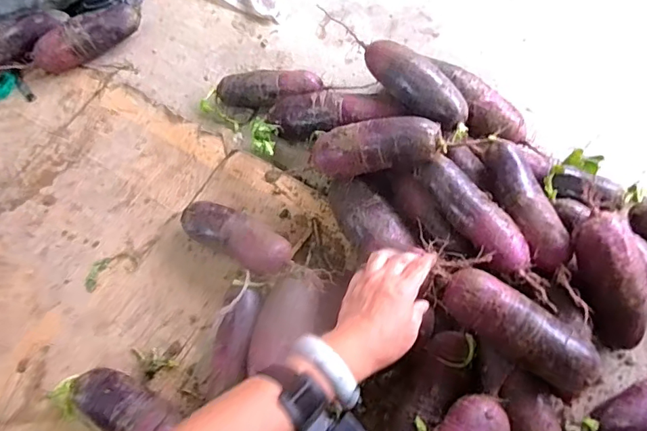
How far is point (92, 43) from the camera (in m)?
0.872
